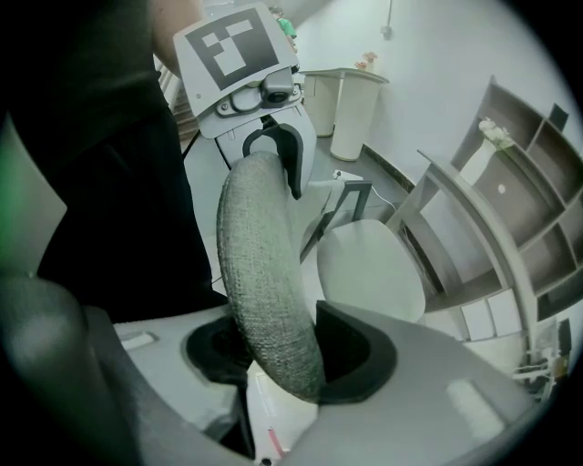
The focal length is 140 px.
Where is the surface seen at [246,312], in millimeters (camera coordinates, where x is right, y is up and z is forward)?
(-23, -41, 63)

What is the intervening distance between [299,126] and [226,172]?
1.128 metres

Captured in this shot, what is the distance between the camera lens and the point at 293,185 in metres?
0.172

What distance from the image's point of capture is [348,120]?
916 millimetres

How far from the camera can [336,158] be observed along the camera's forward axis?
121.2cm

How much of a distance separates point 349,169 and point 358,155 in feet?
0.851

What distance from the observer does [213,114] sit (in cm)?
10.1

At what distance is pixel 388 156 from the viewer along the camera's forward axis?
1.078 m

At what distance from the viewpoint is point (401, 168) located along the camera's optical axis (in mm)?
989

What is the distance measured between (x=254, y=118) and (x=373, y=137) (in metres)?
1.659

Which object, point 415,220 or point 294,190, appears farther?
point 415,220

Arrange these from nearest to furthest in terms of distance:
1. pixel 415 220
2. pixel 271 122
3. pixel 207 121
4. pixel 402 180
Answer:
pixel 207 121 < pixel 271 122 < pixel 415 220 < pixel 402 180

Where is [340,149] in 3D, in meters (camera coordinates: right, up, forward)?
(0.459, 0.778, 1.145)

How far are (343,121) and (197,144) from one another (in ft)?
5.755

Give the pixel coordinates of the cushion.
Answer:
[287, 350]

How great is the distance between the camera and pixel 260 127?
0.123 meters

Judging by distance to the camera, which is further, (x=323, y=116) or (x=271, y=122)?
(x=323, y=116)

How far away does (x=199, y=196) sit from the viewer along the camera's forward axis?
88.3 centimetres
